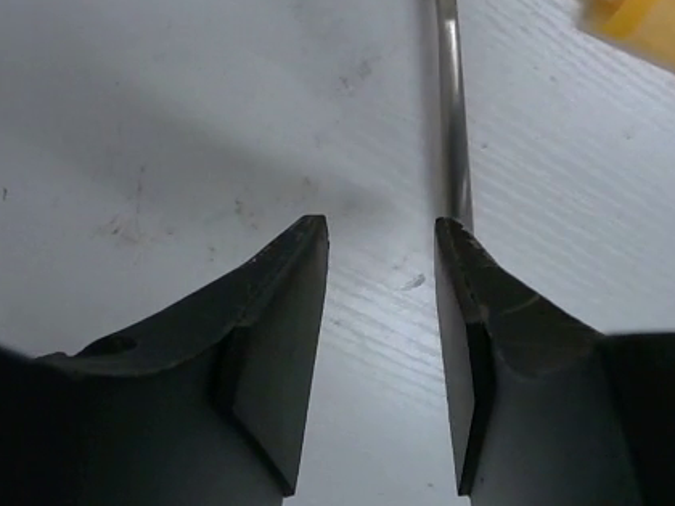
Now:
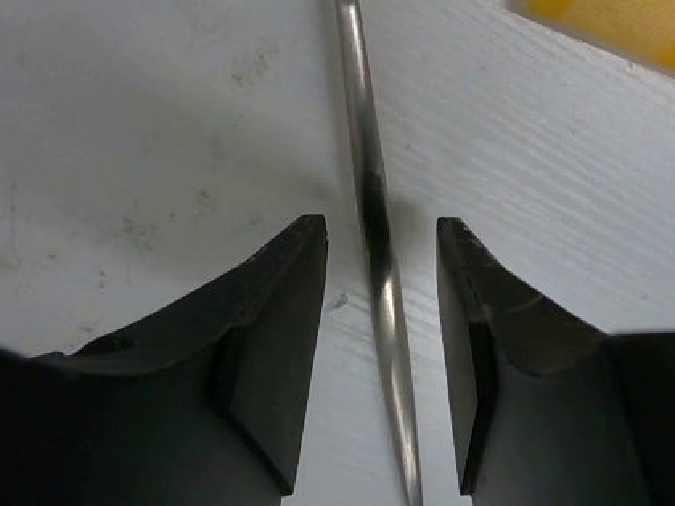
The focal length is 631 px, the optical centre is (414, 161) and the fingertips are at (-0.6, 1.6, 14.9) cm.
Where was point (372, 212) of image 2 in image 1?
[456, 201]
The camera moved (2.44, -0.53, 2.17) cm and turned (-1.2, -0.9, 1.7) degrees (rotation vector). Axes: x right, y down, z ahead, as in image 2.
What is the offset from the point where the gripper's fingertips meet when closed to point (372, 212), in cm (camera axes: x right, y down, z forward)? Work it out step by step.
Same point in image 1: (456, 201)
Lens distortion: small
Corrected for the turn = (456, 201) rotated by (1.2, 0.9, -1.7) degrees = (467, 186)
Parallax in x = 467 - 372 = 95 px
Pixels from centre = 467 - 414 = 53 px
Depth = (focal length * move right - pixels from centre * move ahead) / parallax = (631 * 2.44 - 53 * 2.17) / 95 = (1539.64 - 115.01) / 95 = 1424.63 / 95 = 15.0 cm
Right of the camera = (x - centre x) * depth / focal length = (372 - 414) * 15.0 / 631 = -1.0 cm
Down from the camera = (y - centre y) * depth / focal length = (212 - 161) * 15.0 / 631 = 1.2 cm
Offset = (right, down, depth) - fingertips = (-1.0, 1.2, 15.0) - (-0.6, 1.6, 14.9) = (-0.4, -0.4, 0.1) cm
Between the fingers? yes
